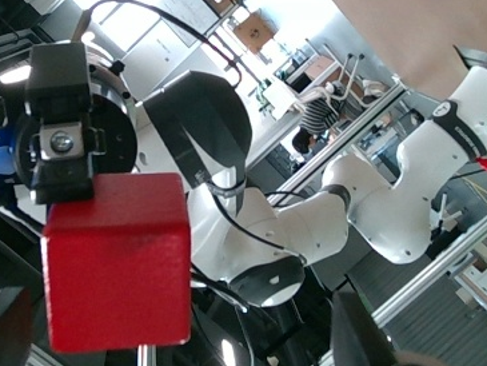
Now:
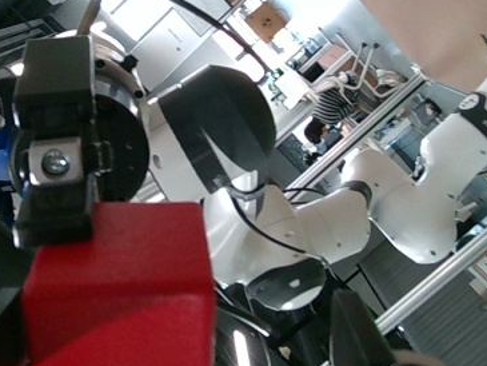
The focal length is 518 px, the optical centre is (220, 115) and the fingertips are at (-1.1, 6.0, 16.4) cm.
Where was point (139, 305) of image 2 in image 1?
[132, 243]
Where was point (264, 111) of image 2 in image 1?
[241, 111]
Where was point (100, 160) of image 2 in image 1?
[97, 143]
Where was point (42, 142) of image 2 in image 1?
[50, 126]
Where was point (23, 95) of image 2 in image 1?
[33, 89]
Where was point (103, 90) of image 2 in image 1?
[95, 89]
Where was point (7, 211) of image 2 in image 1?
[11, 200]
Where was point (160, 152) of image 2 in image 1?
[146, 151]
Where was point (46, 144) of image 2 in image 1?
[53, 127]
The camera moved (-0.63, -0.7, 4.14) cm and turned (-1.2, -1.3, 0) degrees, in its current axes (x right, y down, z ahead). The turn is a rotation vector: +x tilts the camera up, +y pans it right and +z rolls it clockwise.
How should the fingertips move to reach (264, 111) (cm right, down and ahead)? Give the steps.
In image 1: (241, 111)
Lens distortion: small, but the point shifts too little to triangulate reliably
Depth ≈ 41.5 cm
Right of the camera = (x - centre x) * depth / focal length = (264 - 220) * 41.5 / 518 = 3.5 cm
Down from the camera = (y - centre y) * depth / focal length = (111 - 115) * 41.5 / 518 = -0.3 cm
From the fingertips = (right, down, depth) - fingertips = (3.5, -0.3, 41.5) - (-1.1, 6.0, 16.4) = (4.6, -6.3, 25.1) cm
If I closed now, would that point be between the fingertips? no
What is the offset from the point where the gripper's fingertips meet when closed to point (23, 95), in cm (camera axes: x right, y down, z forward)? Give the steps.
In image 1: (33, 89)
Lens distortion: small
Without the rotation = (33, 89) rotated by (1.2, 1.3, 0) degrees = (46, 78)
Shift in x = 46 - 23 = 23 px
Pixels from centre = 46 - 220 = -174 px
Depth = (focal length * move right - pixels from centre * move ahead) / shift = (518 * (-0.63) - (-174) * 4.14) / 23 = (-326.34 - (-720.36)) / 23 = 394.02 / 23 = 17.1 cm
Right of the camera = (x - centre x) * depth / focal length = (23 - 220) * 17.1 / 518 = -6.5 cm
Down from the camera = (y - centre y) * depth / focal length = (95 - 115) * 17.1 / 518 = -0.7 cm
From the fingertips = (right, down, depth) - fingertips = (-6.5, -0.7, 17.1) - (-1.1, 6.0, 16.4) = (-5.4, -6.7, 0.7) cm
If I closed now, would that point be between the fingertips? no
